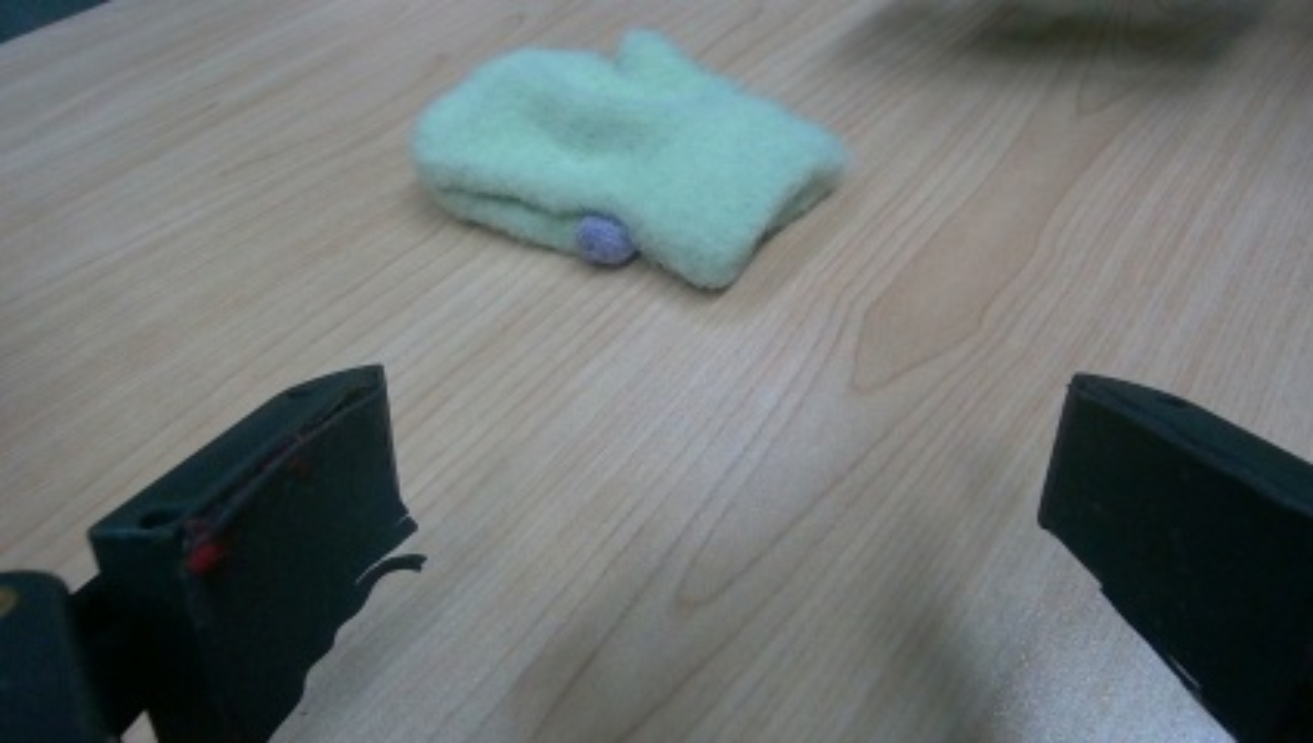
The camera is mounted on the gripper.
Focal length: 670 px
the fuzzy green sock at 617,156 width (real): 10.7 centimeters
distance camera to the fuzzy green sock at 617,156: 18.0 centimeters
